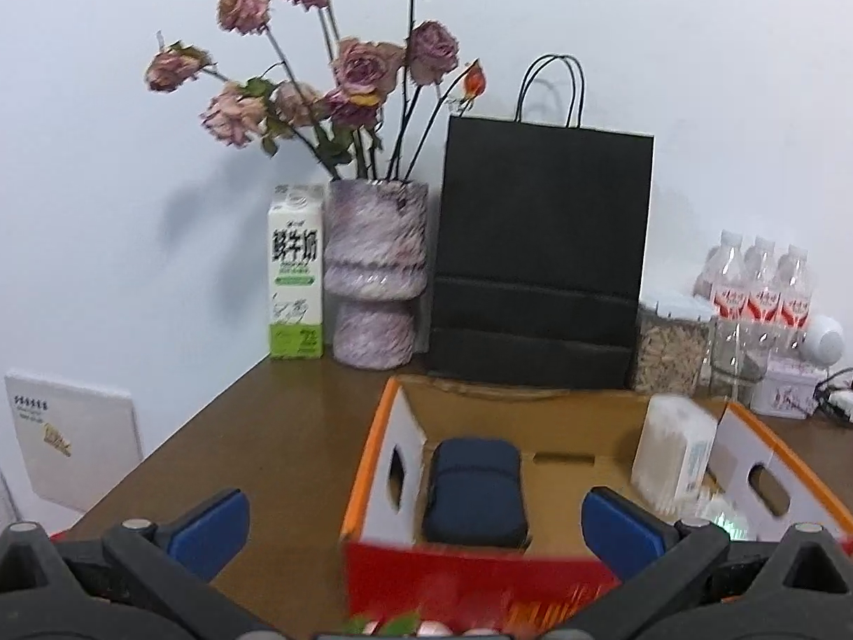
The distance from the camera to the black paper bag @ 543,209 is 60.3 cm.
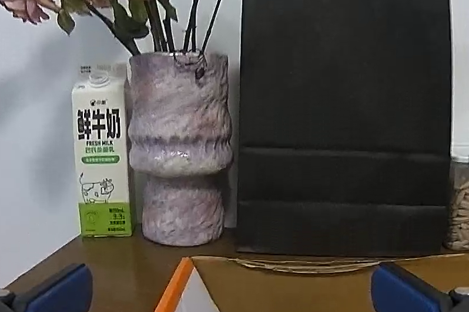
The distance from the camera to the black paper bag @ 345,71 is 49.9 cm.
